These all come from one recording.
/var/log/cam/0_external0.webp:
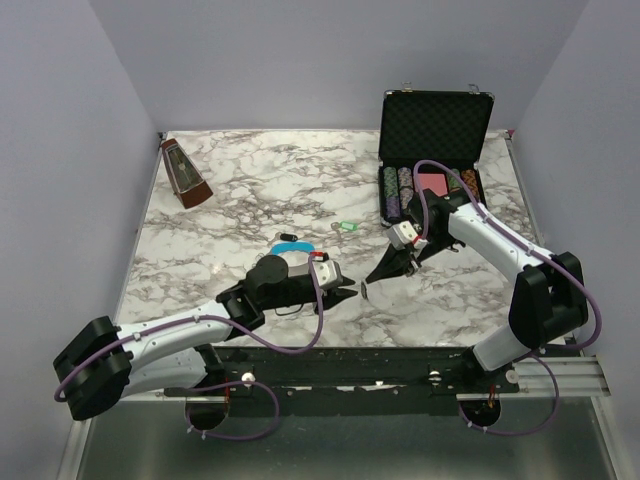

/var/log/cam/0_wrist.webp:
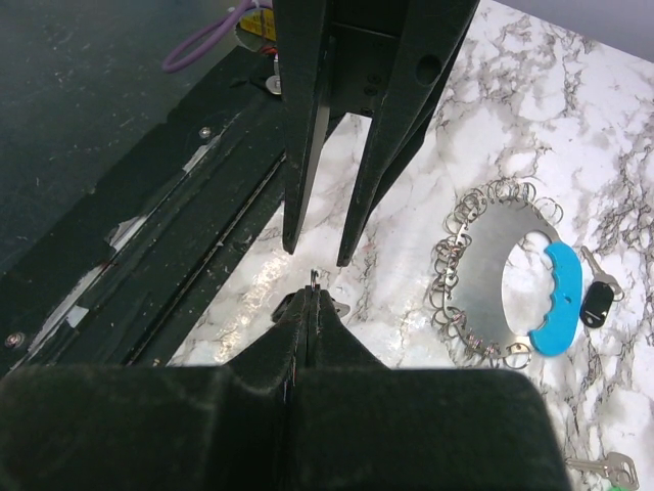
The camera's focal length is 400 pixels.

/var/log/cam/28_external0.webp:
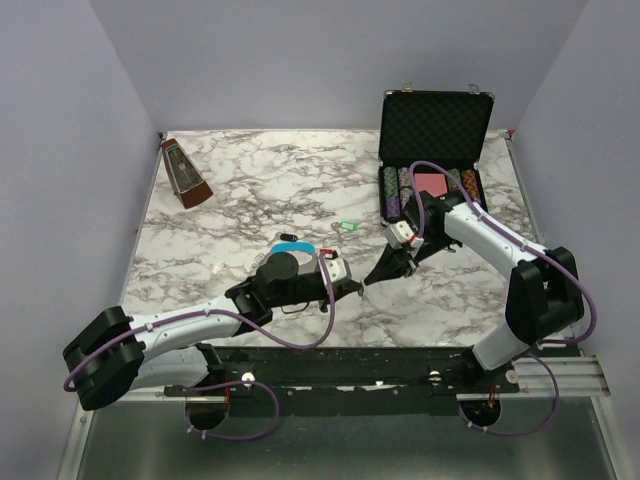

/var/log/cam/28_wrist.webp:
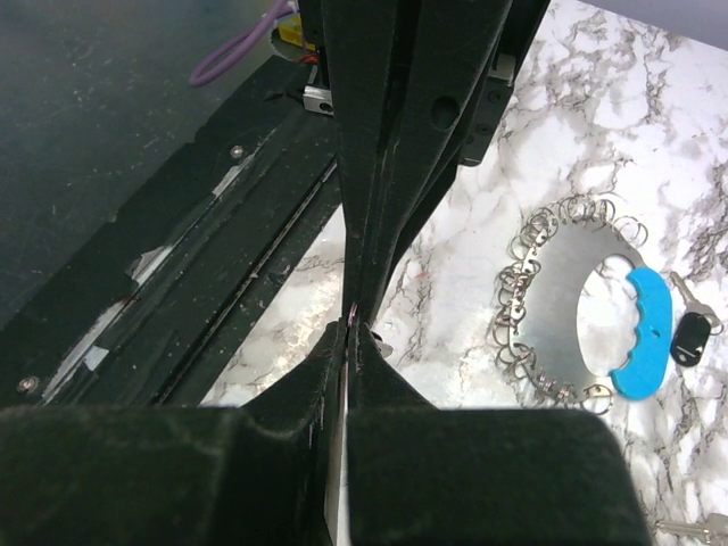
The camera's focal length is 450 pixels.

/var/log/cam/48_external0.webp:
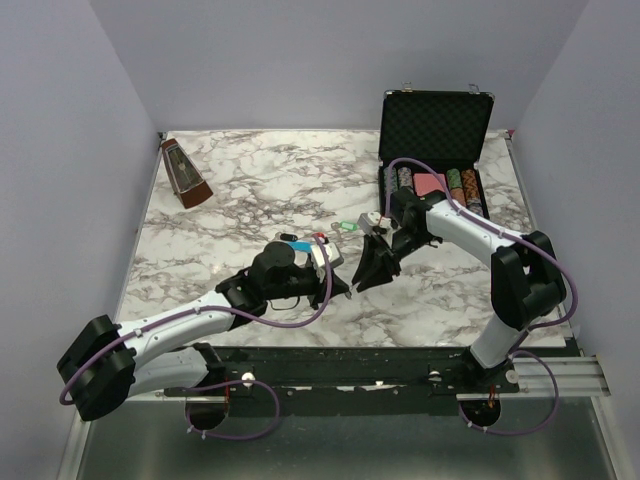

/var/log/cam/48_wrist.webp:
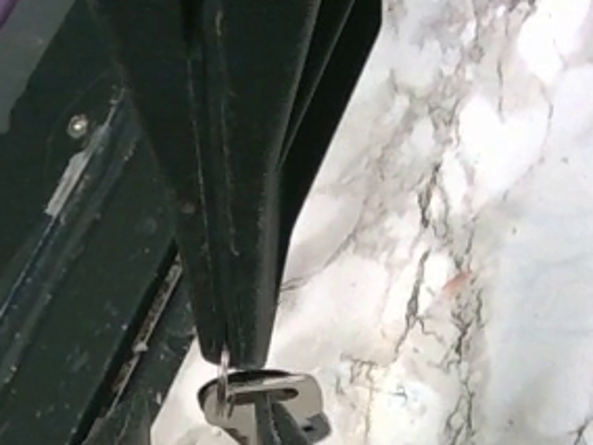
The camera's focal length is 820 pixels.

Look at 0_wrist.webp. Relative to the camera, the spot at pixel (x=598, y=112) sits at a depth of 490 millimeters.
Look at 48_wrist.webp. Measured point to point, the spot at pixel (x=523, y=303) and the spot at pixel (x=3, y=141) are 264 millimeters apart.
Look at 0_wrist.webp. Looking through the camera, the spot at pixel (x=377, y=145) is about 145 millimeters away.
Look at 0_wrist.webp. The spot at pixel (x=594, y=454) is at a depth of 302 millimeters.
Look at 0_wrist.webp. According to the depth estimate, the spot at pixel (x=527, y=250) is 383 millimeters from the camera.
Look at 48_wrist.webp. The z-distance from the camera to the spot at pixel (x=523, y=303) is 300 millimeters.
